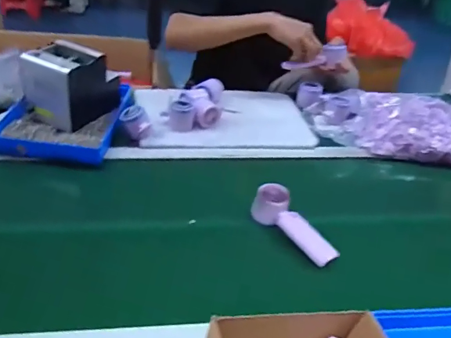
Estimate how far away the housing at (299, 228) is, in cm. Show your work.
Opposite edges: (259, 186), (324, 267)
True size ≈ 16.9 cm
Size in pixels = sqrt((324 - 259)^2 + (267 - 186)^2) = 104 px
Focal length ≈ 420 px
Depth = focal length * true size / size in pixels = 420 * 16.9 / 104 = 68.2 cm
